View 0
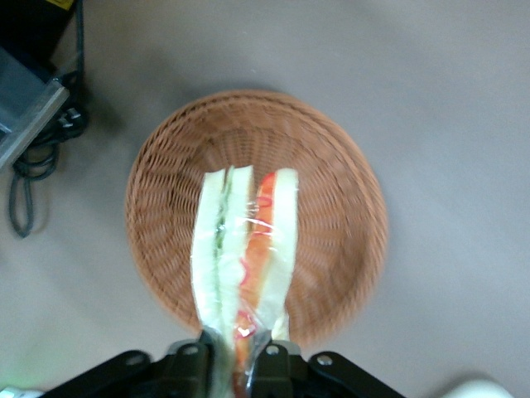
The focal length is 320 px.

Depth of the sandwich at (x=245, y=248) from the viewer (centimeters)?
~13.9 centimetres
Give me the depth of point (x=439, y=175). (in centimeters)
~34.0 centimetres
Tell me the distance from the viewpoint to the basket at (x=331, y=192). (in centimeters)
~35.9 centimetres
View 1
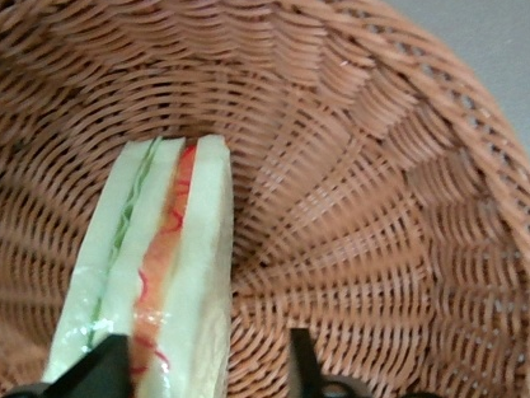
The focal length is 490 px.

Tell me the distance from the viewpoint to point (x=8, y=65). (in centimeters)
~19.3 centimetres
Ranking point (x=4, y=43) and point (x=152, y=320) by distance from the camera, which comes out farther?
point (x=4, y=43)
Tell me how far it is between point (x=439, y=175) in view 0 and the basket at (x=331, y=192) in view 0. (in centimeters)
~11.4 centimetres
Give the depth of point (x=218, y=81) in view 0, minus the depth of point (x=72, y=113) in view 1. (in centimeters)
15.3 centimetres
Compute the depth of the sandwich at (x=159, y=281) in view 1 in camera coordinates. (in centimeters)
~15.8 centimetres
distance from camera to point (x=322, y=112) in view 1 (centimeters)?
~21.0 centimetres
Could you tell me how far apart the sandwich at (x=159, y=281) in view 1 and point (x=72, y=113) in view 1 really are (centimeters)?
~10.6 centimetres
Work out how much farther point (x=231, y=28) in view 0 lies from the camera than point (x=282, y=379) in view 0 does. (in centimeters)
~26.6 centimetres
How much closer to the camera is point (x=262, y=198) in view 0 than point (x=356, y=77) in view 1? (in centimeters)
3.4 centimetres
